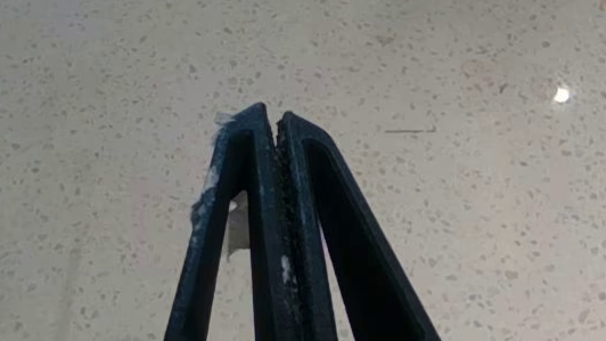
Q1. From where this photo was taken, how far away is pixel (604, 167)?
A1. Estimated at 37.0 cm.

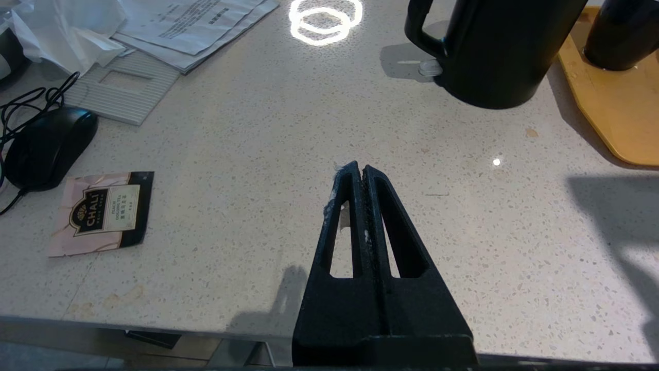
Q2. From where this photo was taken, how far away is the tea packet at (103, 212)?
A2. Estimated at 34.5 cm.

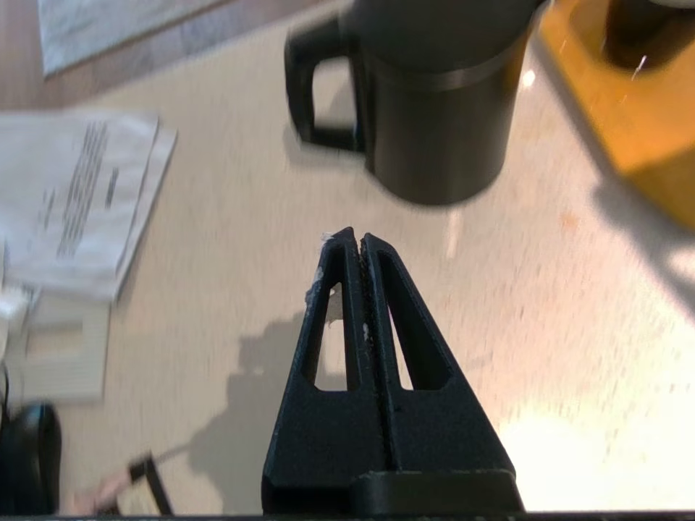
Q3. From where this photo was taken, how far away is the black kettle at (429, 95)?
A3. Estimated at 31.4 cm.

